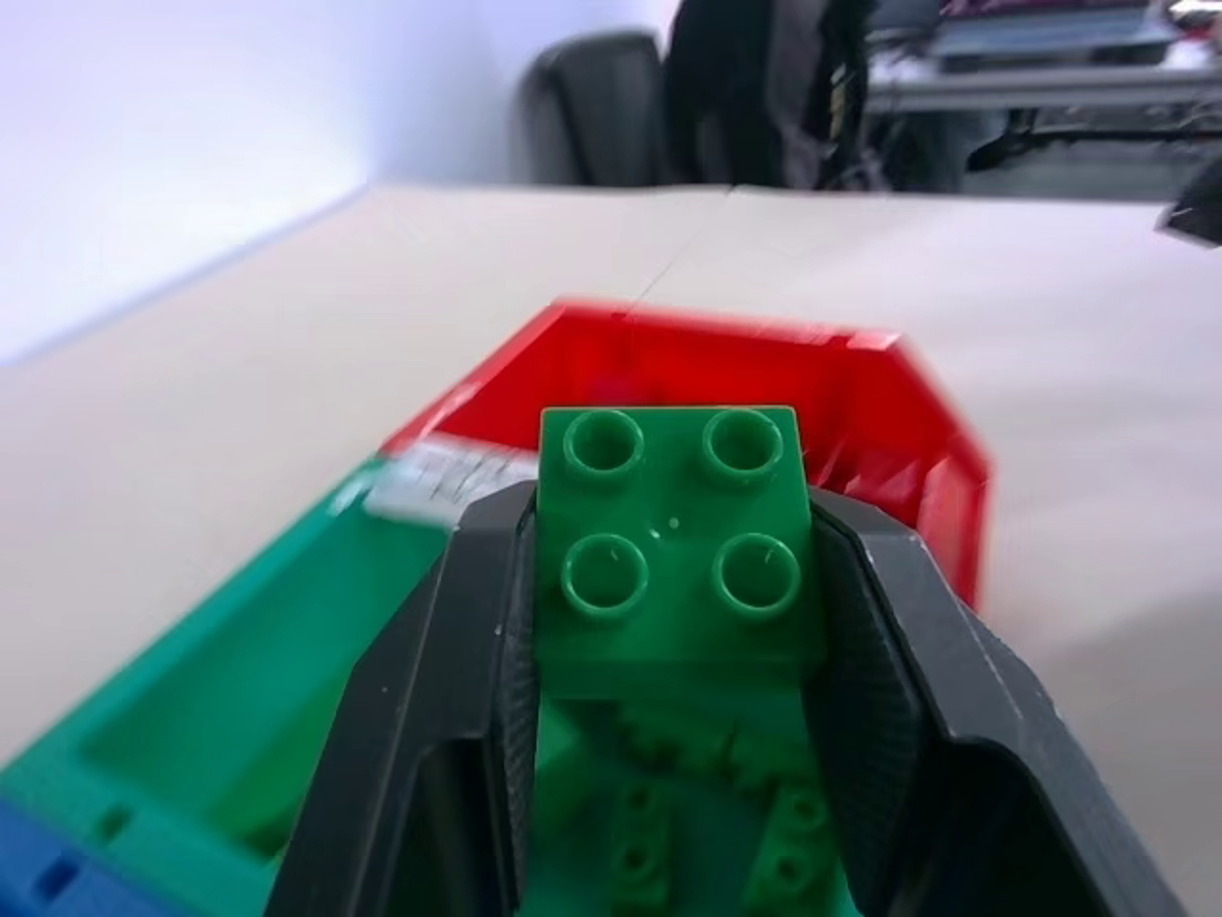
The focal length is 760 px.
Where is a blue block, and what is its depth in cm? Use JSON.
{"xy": [48, 877], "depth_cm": 14.0}
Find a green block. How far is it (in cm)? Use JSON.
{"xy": [673, 545], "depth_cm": 8.6}
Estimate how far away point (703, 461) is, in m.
0.089
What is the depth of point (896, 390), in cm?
27.0
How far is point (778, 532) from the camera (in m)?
0.086
